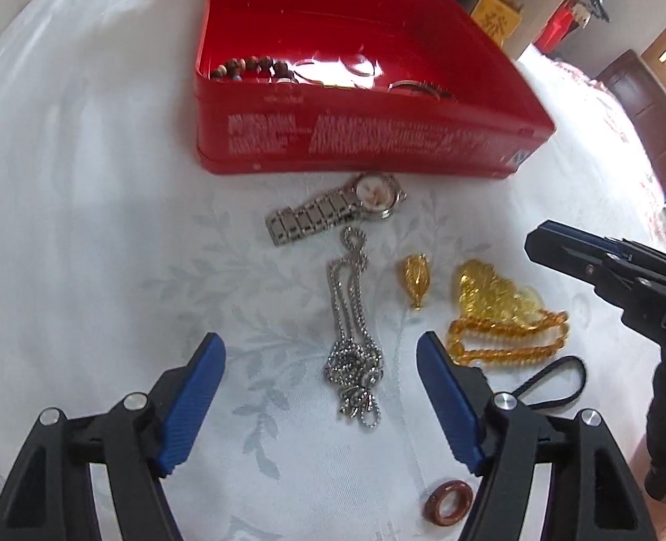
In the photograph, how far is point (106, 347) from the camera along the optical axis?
128 mm

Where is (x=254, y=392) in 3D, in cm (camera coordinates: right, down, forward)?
(-3.6, 5.7, 14.1)

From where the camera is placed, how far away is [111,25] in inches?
7.86

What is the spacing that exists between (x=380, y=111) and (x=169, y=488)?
0.214 m

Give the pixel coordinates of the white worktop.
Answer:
(56, 206)

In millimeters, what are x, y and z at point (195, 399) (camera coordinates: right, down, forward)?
(-41, 39, 85)

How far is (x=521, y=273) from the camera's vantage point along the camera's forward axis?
0.210 meters

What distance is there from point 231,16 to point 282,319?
296 millimetres

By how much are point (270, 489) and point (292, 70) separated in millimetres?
270

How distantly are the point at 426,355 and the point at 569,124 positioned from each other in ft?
1.551

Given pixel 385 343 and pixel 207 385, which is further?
pixel 385 343

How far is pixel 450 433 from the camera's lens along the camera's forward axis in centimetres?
8.1

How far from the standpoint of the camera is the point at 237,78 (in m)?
0.197

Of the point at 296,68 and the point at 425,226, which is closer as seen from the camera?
the point at 425,226

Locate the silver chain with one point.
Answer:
(351, 333)

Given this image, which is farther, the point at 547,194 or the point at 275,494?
the point at 547,194

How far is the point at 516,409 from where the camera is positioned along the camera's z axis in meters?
0.070

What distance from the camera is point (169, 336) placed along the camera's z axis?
0.139m

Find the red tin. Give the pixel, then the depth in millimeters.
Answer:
(351,143), 171 millimeters

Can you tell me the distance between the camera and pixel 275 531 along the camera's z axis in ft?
0.387
